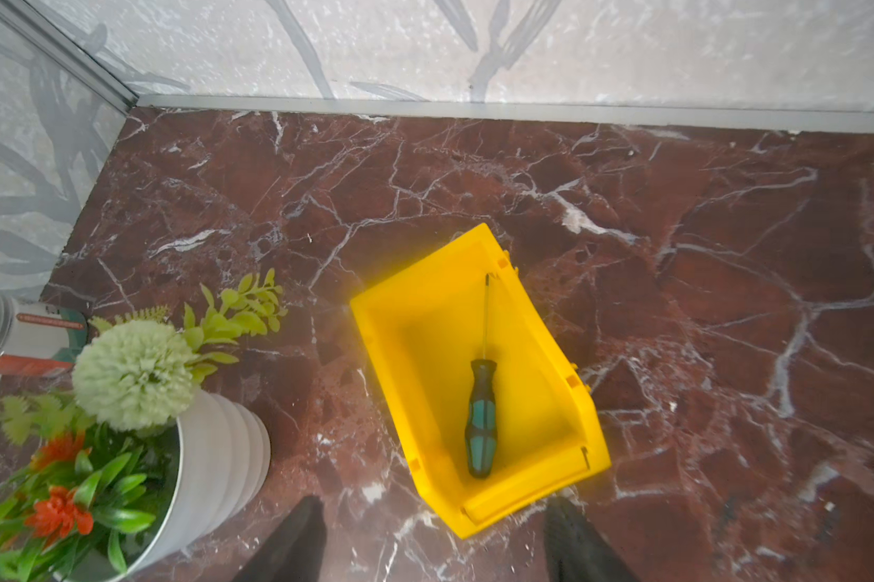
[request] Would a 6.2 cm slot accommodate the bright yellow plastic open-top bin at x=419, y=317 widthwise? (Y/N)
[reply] N.
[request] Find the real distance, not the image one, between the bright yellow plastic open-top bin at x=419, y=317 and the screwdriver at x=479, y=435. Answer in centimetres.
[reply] 11.7 cm.
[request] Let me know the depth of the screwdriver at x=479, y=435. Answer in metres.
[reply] 0.275 m.
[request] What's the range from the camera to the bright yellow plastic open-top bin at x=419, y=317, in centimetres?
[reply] 33.9 cm.
